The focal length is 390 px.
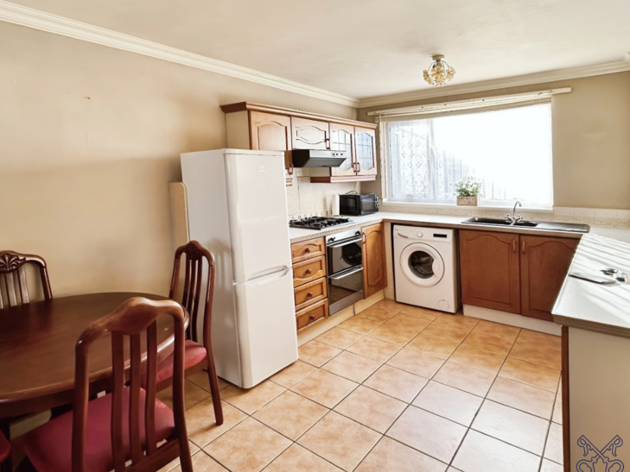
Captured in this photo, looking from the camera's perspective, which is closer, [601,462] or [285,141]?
[601,462]

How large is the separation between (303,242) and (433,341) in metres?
1.38

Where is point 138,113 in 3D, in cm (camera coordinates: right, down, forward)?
(-119, -82, 257)

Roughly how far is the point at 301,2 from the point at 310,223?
206 centimetres

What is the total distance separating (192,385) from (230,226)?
1200 mm

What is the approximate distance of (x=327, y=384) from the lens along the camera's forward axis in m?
2.69

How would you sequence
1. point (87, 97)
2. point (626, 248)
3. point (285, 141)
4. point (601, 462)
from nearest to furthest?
1. point (601, 462)
2. point (87, 97)
3. point (626, 248)
4. point (285, 141)

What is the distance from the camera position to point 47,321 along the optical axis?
68.8 inches

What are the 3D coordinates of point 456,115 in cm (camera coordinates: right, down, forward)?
(152, -131, 441)

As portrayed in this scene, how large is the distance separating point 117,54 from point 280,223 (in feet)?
4.94

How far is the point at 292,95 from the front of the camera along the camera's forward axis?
12.9 ft

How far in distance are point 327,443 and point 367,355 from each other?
1100 mm

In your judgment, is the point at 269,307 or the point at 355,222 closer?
the point at 269,307

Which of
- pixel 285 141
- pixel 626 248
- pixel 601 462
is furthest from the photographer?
pixel 285 141

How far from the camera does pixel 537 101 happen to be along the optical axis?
3926 millimetres

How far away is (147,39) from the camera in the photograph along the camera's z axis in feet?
8.14

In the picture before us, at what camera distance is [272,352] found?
9.05 feet

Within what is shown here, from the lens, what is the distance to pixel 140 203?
2595mm

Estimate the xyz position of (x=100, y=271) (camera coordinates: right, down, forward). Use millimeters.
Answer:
(-1352, 224, 2369)

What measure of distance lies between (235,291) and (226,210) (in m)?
0.53

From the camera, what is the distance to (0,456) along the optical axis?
1.30 m

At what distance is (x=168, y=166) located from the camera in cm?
276

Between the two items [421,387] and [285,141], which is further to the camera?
[285,141]
